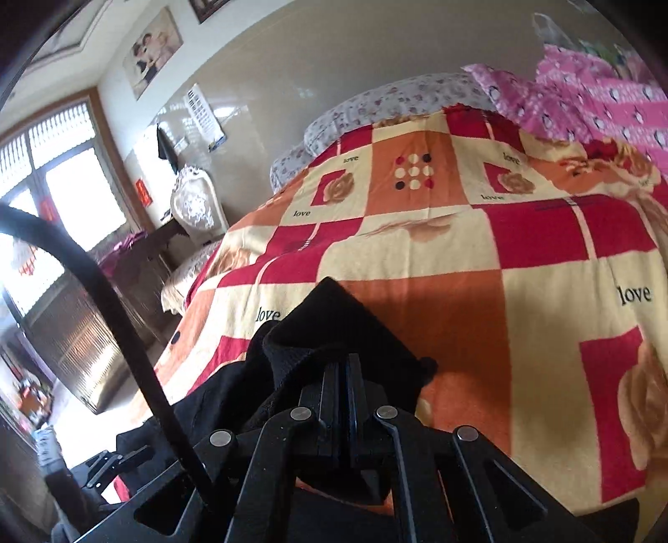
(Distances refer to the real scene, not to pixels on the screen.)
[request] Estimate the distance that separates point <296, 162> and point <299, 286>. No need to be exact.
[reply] 85 cm
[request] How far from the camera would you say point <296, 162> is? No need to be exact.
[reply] 101 cm
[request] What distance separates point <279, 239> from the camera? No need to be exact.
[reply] 68 cm
